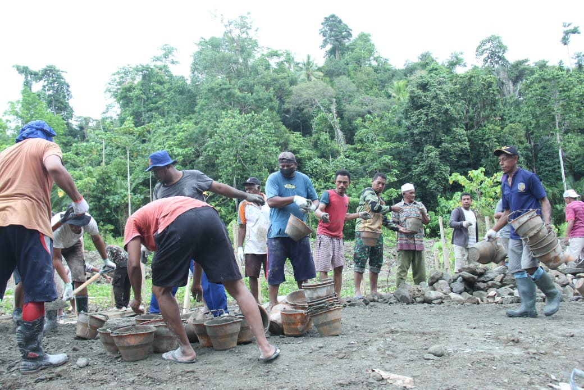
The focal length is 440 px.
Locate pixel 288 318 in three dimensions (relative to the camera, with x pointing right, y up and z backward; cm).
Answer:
(-3, -117, -418)

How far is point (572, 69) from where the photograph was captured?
43.2 m

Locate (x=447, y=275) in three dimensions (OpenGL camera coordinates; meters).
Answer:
(2.53, -1.31, -7.19)

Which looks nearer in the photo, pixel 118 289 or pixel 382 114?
pixel 118 289

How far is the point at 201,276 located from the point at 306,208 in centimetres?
137

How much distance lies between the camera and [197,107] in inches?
1249

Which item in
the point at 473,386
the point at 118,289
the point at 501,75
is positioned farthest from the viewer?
the point at 501,75

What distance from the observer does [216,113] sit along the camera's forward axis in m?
29.6

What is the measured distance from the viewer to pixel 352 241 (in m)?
21.6

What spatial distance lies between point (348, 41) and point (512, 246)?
208 ft

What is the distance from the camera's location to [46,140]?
3713 millimetres

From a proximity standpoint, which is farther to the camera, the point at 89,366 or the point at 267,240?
the point at 267,240

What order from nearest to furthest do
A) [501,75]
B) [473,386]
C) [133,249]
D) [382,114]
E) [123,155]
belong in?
1. [473,386]
2. [133,249]
3. [123,155]
4. [382,114]
5. [501,75]

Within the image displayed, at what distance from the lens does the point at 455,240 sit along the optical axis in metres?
8.54

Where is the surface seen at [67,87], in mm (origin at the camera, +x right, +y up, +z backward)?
(-22286, 10601, -43688)

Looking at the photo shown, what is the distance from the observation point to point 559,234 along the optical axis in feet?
70.3

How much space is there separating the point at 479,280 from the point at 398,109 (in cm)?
2753

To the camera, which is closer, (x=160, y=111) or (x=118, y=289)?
(x=118, y=289)

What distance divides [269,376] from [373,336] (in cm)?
138

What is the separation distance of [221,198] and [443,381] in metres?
24.9

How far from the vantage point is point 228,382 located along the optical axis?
297cm

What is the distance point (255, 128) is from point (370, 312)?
21666 millimetres

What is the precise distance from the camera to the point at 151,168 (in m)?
4.20
